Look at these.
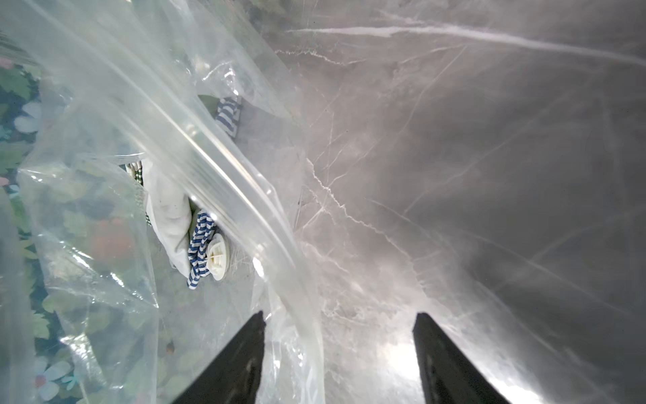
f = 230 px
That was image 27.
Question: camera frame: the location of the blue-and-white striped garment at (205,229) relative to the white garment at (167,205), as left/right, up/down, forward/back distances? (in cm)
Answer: 4.3 centimeters to the right; 2.6 centimeters down; 0.2 centimeters forward

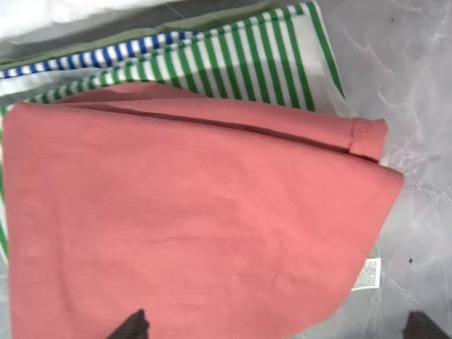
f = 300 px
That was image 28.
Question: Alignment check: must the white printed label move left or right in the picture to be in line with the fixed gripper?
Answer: left

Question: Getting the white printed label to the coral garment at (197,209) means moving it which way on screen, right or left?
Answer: left

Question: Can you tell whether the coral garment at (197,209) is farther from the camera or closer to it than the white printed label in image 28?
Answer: closer

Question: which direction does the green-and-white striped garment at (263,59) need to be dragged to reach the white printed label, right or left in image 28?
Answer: right

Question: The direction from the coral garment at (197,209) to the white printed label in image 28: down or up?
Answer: down

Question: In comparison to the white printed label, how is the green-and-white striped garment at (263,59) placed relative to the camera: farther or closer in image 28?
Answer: closer

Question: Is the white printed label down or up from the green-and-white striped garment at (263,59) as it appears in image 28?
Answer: down

